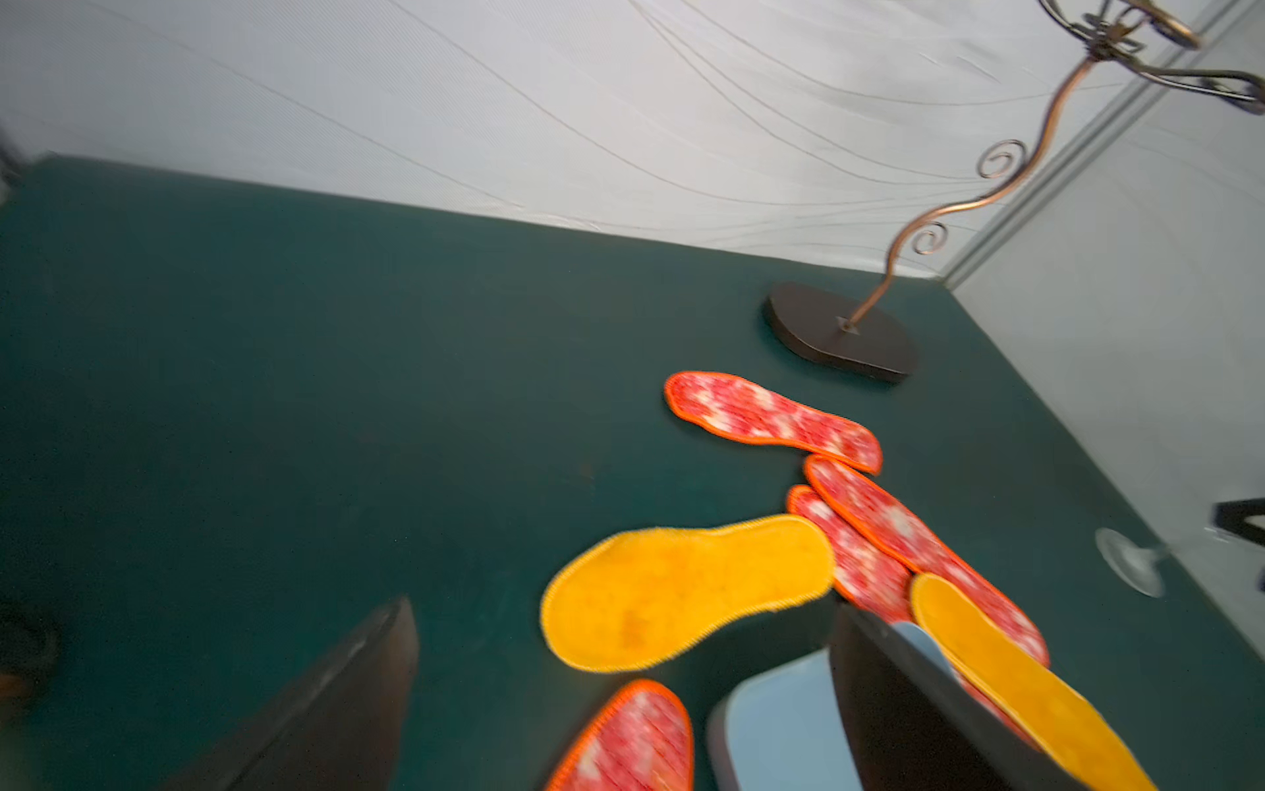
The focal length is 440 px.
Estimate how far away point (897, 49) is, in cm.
48.4
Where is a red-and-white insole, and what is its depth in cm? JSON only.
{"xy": [744, 413], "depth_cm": 43.6}
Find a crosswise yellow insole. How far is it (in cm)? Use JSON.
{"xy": [656, 586], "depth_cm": 31.1}
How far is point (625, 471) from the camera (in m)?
0.364
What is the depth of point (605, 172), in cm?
50.2
